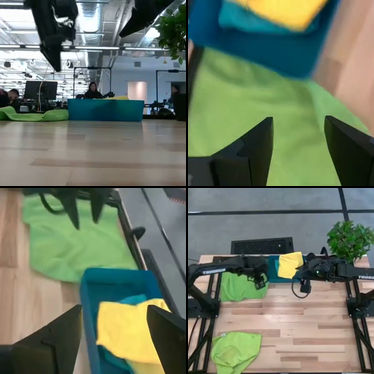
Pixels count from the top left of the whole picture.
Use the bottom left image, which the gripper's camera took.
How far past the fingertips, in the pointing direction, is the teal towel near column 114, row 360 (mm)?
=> About 164 millimetres, forward only.
